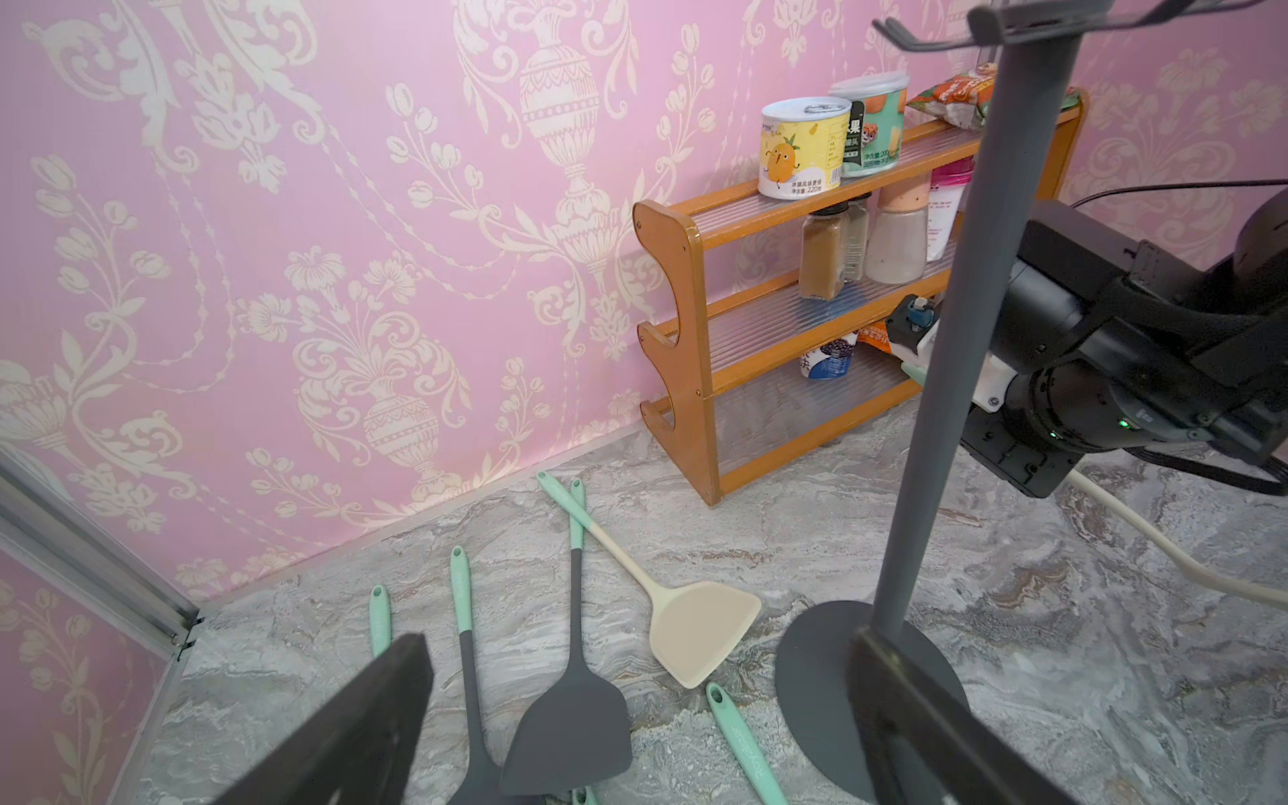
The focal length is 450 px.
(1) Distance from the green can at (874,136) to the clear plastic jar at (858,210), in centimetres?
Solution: 10.7
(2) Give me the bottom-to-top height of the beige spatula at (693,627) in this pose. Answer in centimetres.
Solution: 4.0
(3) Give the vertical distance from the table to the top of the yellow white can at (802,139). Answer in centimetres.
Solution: 35.2
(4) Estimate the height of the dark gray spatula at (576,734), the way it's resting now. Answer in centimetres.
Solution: 4.0
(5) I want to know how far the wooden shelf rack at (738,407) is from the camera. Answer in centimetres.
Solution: 64.3
